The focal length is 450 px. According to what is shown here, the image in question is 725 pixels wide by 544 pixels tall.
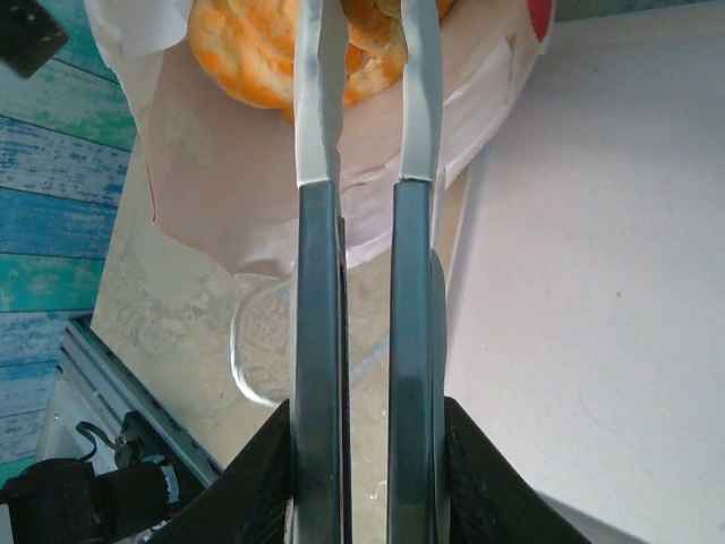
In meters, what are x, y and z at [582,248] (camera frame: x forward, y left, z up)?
(0.242, -0.121, 0.011)

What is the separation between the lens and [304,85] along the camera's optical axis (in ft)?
0.289

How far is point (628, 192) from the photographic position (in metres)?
0.231

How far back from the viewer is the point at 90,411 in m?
0.575

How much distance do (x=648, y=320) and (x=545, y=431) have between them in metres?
0.081

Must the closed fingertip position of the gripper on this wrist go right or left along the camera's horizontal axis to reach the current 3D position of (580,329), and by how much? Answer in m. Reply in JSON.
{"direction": "right", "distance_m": 0.117}

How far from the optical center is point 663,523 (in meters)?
0.213

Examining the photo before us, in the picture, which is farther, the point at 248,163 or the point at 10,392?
the point at 10,392

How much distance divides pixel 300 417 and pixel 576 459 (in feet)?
0.726

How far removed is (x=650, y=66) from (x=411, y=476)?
0.844 ft

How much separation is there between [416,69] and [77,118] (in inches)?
24.03

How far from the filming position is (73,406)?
1.983 ft

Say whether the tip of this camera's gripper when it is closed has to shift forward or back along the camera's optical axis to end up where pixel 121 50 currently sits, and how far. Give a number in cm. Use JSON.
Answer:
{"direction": "forward", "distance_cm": 5.6}

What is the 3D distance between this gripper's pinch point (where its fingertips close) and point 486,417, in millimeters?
195

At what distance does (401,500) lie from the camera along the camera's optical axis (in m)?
0.068

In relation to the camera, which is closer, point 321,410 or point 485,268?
point 321,410

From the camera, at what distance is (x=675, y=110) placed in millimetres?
221

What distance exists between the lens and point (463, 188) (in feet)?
0.938

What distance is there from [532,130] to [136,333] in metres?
0.475

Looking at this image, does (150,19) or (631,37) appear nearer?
(150,19)

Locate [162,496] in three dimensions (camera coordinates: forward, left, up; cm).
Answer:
(42.5, 19.4, -22.0)

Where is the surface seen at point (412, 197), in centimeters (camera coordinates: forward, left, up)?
(8.2, -0.9, 1.3)

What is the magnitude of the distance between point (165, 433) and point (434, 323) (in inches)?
18.77

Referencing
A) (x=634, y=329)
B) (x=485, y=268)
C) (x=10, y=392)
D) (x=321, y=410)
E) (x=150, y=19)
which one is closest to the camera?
(x=321, y=410)

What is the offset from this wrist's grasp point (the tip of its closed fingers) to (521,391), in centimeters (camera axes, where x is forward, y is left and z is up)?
(16.1, -9.1, -3.8)

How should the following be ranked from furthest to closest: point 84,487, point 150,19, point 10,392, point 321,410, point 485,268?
point 10,392 > point 84,487 > point 485,268 > point 150,19 > point 321,410

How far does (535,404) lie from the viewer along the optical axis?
0.825 feet
